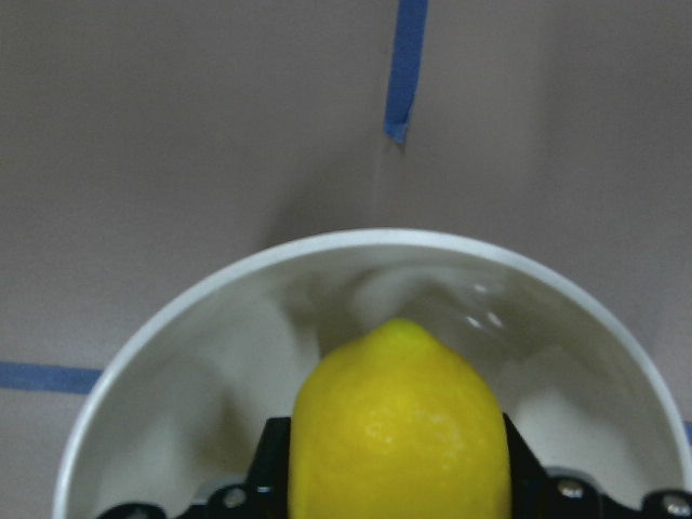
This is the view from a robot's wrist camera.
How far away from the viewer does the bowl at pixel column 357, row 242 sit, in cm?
15.1 cm
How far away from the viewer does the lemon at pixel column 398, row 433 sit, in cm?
12.2 cm
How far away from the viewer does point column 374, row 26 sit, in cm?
16.7 cm
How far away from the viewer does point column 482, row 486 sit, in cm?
12.0 cm
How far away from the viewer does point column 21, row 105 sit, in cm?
16.7 cm
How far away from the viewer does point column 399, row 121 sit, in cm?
17.2 cm
